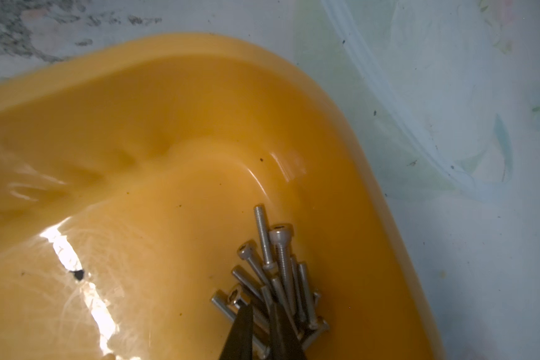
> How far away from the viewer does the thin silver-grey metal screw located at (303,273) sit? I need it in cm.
12.4
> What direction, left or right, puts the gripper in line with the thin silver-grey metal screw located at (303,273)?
right
